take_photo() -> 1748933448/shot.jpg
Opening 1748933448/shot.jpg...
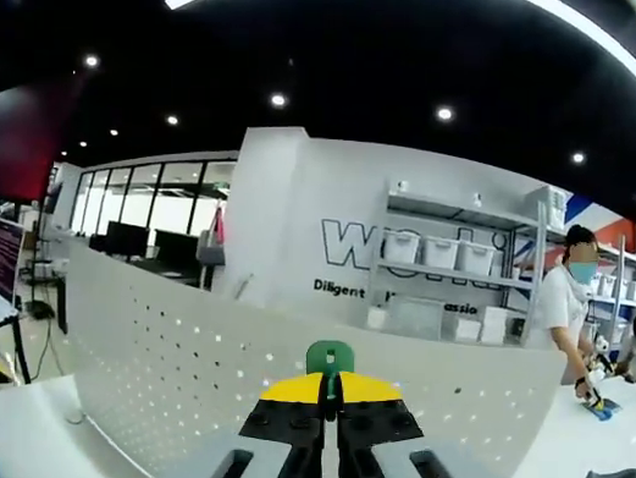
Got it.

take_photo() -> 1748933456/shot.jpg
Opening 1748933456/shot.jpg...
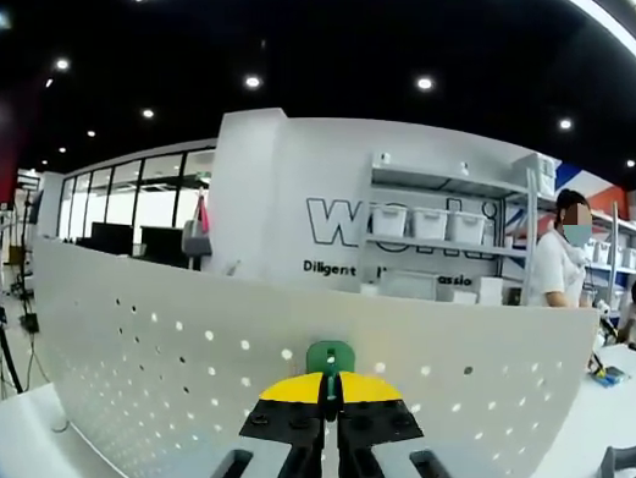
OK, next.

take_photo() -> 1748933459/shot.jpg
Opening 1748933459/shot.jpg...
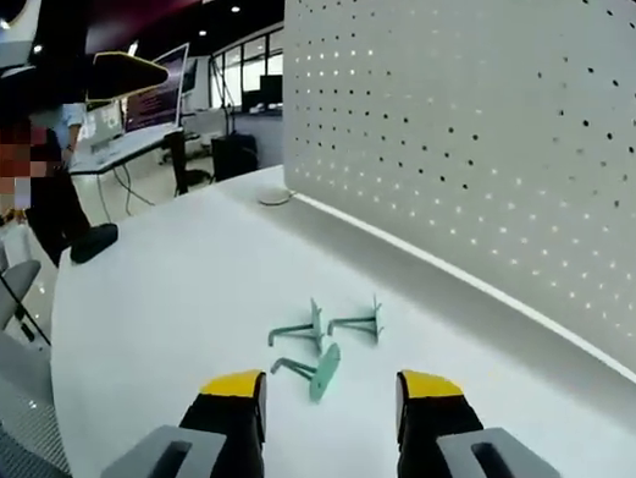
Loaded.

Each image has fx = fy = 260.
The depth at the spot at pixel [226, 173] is 2.409 meters.
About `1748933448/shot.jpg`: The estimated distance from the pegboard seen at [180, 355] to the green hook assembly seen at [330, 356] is 0.180 meters.
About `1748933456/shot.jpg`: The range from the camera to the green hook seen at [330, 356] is 0.123 meters.
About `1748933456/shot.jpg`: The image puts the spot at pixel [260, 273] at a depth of 2.498 meters.
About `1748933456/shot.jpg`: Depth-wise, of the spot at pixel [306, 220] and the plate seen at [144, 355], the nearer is the plate seen at [144, 355].
